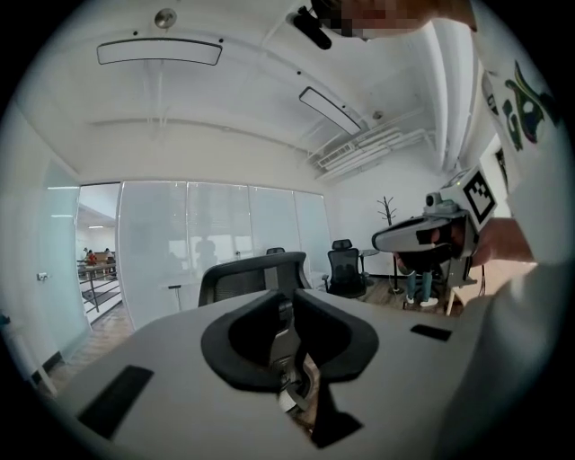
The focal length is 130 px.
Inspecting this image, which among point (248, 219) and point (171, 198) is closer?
point (171, 198)

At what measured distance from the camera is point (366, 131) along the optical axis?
2.471 metres

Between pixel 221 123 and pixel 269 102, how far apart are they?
1.043 metres

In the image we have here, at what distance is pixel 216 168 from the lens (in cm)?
223.1

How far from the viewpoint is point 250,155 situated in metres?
2.664

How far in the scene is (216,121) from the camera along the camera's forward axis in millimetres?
2098

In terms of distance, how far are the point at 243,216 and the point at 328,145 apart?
2.854 meters

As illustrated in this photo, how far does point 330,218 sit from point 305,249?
133.3 cm

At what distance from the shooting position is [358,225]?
330.8 centimetres

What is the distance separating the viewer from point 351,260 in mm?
2242

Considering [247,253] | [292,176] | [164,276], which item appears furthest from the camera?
[292,176]

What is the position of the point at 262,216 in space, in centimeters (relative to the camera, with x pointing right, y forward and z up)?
(-49.1, 266.5, 23.3)

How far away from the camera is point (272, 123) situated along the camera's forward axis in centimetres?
241.6

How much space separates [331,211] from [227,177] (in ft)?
9.731

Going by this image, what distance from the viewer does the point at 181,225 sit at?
179.8 cm

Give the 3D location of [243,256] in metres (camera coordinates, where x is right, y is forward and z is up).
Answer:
(-0.792, 2.324, -0.499)

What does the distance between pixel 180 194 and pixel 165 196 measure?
0.236m

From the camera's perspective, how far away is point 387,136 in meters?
2.087

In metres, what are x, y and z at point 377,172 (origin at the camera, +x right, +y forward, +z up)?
(2.238, 2.856, 1.382)

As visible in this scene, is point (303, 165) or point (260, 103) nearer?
point (260, 103)

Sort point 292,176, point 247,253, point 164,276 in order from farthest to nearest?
1. point 292,176
2. point 247,253
3. point 164,276

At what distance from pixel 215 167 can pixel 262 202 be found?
44.99 inches
